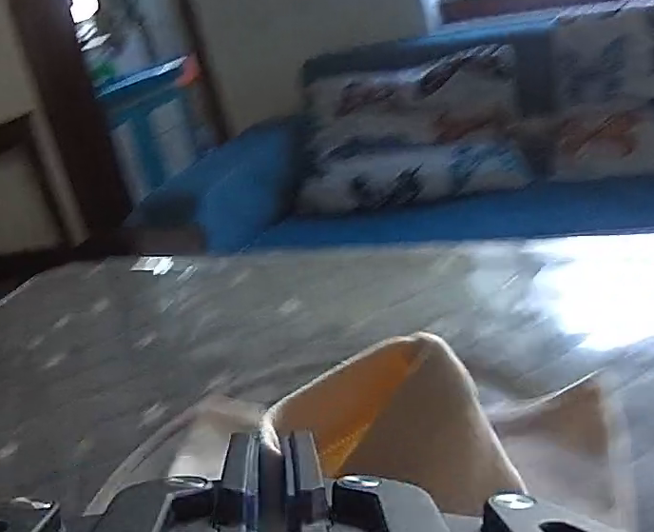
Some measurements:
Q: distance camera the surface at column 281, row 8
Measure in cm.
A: 216
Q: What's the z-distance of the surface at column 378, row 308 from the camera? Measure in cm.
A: 59
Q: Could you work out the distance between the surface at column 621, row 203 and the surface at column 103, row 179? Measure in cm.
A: 221
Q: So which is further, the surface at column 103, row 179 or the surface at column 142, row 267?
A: surface at column 103, row 179
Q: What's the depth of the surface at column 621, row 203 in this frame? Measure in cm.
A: 150
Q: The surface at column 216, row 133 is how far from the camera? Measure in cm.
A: 245
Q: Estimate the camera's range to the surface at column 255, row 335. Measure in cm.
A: 60
